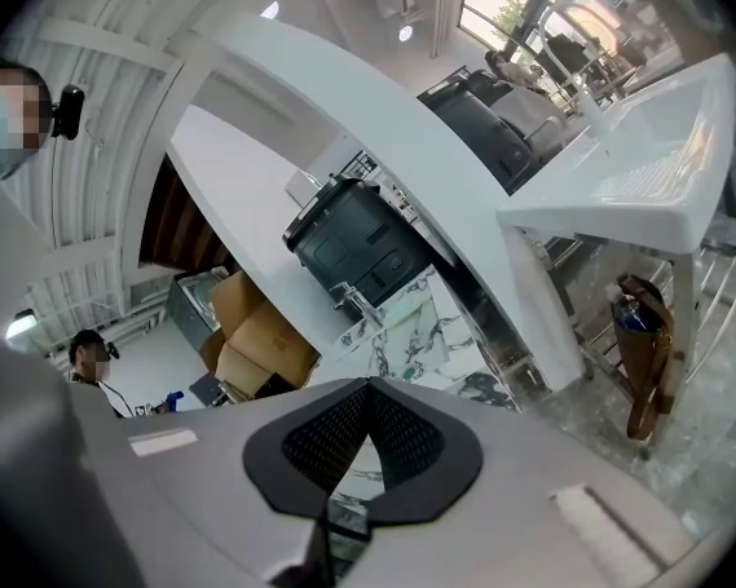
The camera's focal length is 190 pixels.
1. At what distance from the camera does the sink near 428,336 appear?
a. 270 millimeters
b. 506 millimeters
b. 506 millimeters
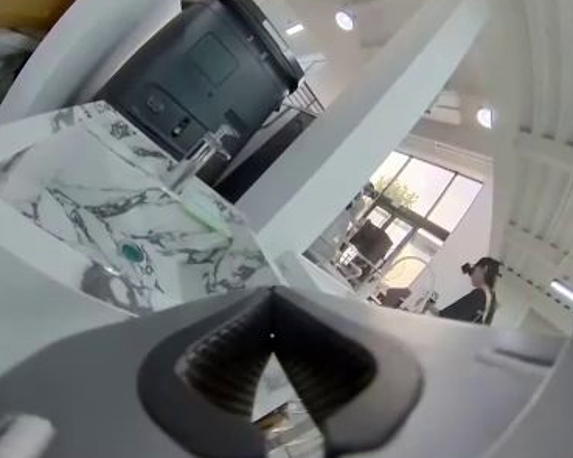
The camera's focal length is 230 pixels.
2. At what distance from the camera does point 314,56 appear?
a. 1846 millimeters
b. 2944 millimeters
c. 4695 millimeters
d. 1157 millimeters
c. 4695 millimeters
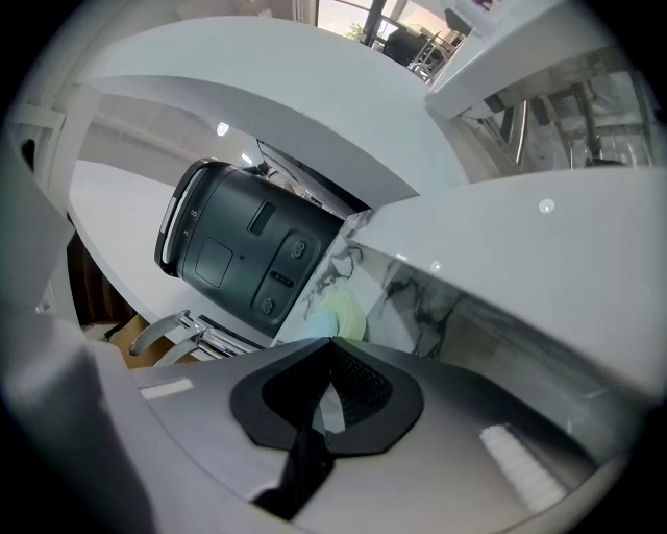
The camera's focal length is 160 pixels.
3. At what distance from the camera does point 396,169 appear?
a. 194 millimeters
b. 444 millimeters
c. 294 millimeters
a. 194 millimeters
